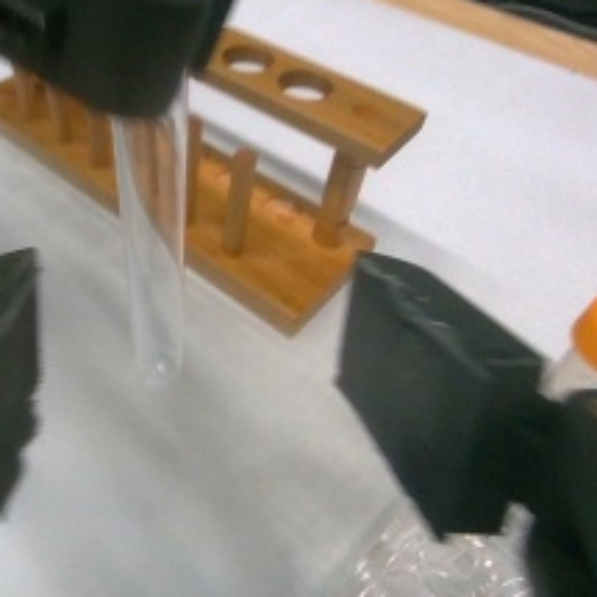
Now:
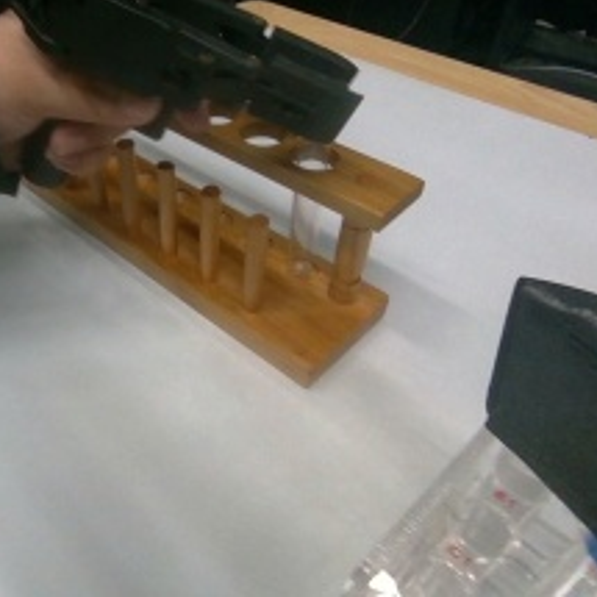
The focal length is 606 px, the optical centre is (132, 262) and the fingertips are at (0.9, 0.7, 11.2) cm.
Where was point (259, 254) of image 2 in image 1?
[243, 194]
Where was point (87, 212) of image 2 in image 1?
[51, 149]
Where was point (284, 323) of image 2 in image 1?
[268, 269]
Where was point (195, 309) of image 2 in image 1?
[173, 255]
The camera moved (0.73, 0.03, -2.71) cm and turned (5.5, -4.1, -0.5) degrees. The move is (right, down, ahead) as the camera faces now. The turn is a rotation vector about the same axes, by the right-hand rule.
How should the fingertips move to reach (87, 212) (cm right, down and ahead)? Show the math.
Match in image 1: (51, 149)
Lens distortion: small
Corrected for the turn = (51, 149) rotated by (-5.5, 4.1, 0.5) degrees = (96, 208)
Shift in x = 96 − 87 = 9 px, too small to triangulate
Depth ≈ 37.2 cm
Right of the camera = (x − centre x) × depth / focal length = (87 − 132) × 37.2 / 606 = -2.8 cm
Down from the camera = (y − centre y) × depth / focal length = (212 − 262) × 37.2 / 606 = -3.1 cm
Offset = (right, down, depth) − fingertips = (-2.8, -3.1, 37.2) − (0.9, 0.7, 11.2) = (-3.7, -3.8, 26.0) cm
Between the fingers? no
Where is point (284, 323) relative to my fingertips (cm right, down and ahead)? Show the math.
Match in image 1: (268, 269)
Lens distortion: small
Corrected for the turn = (268, 269) rotated by (-5.5, 4.1, 0.5) degrees = (315, 330)
Shift in x = 315 − 284 = 31 px
Pixels from centre = 315 − 132 = 183 px
Depth = (focal length × move right − pixels from centre × move ahead) / shift = (606 × 0.73 − 183 × (-2.71)) / 31 = (442.38 − (-495.93)) / 31 = 938.31 / 31 = 30.3 cm
Right of the camera = (x − centre x) × depth / focal length = (284 − 132) × 30.3 / 606 = 7.6 cm
Down from the camera = (y − centre y) × depth / focal length = (323 − 262) × 30.3 / 606 = 3.0 cm
Offset = (right, down, depth) − fingertips = (7.6, 3.0, 30.3) − (0.9, 0.7, 11.2) = (6.7, 2.3, 19.1) cm
Between the fingers? no
